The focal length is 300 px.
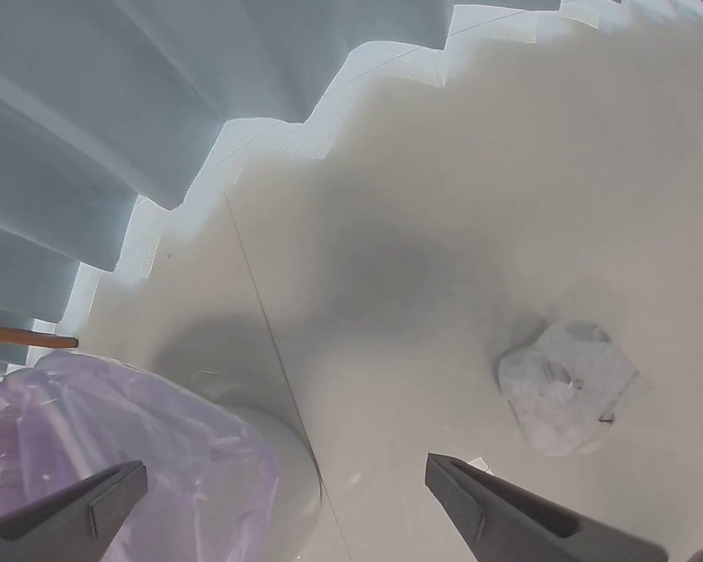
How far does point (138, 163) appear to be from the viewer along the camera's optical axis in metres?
0.302

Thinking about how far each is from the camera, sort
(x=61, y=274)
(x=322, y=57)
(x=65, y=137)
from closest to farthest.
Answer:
1. (x=65, y=137)
2. (x=322, y=57)
3. (x=61, y=274)

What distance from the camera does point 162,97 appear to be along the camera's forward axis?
0.298 meters

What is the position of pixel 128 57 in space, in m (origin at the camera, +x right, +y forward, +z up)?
(-0.228, 0.240, 0.261)

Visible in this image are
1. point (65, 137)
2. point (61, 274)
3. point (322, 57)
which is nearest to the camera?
point (65, 137)

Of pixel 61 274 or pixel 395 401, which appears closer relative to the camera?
pixel 395 401

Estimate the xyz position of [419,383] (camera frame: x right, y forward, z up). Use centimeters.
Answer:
(6.6, 27.6, -9.4)

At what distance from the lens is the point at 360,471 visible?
260 mm

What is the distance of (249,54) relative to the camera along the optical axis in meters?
0.275

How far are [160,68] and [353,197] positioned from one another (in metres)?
0.283

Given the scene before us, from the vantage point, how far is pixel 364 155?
0.370 m

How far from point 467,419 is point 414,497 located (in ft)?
0.285

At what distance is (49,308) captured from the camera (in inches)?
15.39

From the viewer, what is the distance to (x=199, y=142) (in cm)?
37.3

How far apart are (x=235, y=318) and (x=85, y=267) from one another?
407 mm

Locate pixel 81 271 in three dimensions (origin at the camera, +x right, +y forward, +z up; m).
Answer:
(-0.524, 0.453, 0.036)

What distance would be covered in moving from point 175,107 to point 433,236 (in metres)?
0.348

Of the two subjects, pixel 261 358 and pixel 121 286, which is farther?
pixel 121 286

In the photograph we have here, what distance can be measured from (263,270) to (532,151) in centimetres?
34.2

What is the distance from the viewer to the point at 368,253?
33.0cm

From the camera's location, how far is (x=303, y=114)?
1.184 feet

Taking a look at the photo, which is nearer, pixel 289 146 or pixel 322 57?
pixel 322 57

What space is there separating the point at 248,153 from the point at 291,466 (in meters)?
0.419
